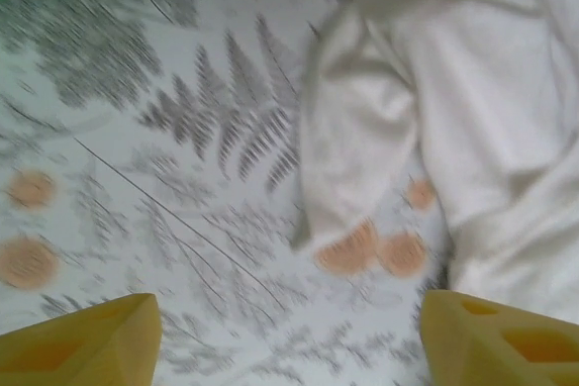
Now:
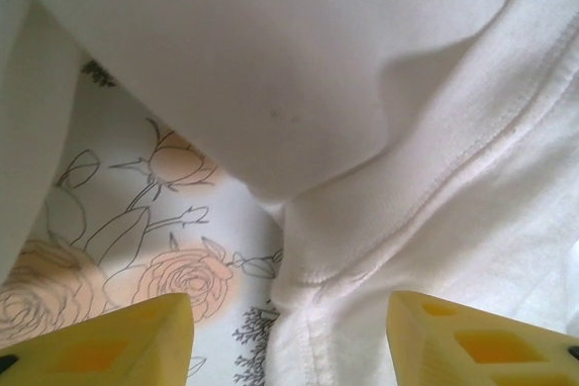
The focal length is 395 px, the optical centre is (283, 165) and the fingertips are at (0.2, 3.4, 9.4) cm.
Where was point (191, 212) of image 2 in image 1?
[415, 220]
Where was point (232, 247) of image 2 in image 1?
[427, 241]
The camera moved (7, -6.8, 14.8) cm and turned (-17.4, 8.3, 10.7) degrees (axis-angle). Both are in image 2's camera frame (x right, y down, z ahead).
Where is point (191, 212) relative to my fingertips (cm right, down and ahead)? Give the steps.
Match in image 1: (415, 220)
Lens distortion: small
Corrected for the turn = (415, 220) rotated by (17.4, -8.3, -10.7) degrees = (352, 80)
Parallax in x = 352 - 191 = 161 px
Pixels from centre = 352 - 283 = 69 px
Depth = (focal length * move right - pixels from centre * move ahead) / parallax = (395 * 7 - 69 * 14.8) / 161 = (2765 - 1021.2) / 161 = 1743.8 / 161 = 10.8 cm
Right of the camera = (x - centre x) * depth / focal length = (191 - 283) * 10.8 / 395 = -2.5 cm
Down from the camera = (y - centre y) * depth / focal length = (212 - 165) * 10.8 / 395 = 1.3 cm
From the fingertips = (right, down, depth) - fingertips = (-2.5, 1.3, 10.8) - (0.2, 3.4, 9.4) = (-2.7, -2.1, 1.4) cm
Between the fingers? no
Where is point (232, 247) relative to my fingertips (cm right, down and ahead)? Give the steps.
Match in image 1: (427, 241)
Lens distortion: small
Corrected for the turn = (427, 241) rotated by (17.4, -8.3, -10.7) degrees = (365, 98)
Parallax in y = 98 - 247 = -149 px
Pixels from centre = 98 - 165 = -67 px
Depth = (focal length * move down - pixels from centre * move ahead) / parallax = (395 * (-6.8) - (-67) * 14.8) / (-149) = (-2686 - (-991.6)) / (-149) = -1694.4 / (-149) = 11.4 cm
Right of the camera = (x - centre x) * depth / focal length = (232 - 283) * 11.4 / 395 = -1.5 cm
Down from the camera = (y - centre y) * depth / focal length = (247 - 165) * 11.4 / 395 = 2.4 cm
From the fingertips = (right, down, depth) - fingertips = (-1.5, 2.4, 11.4) - (0.2, 3.4, 9.4) = (-1.7, -1.0, 2.0) cm
Between the fingers? no
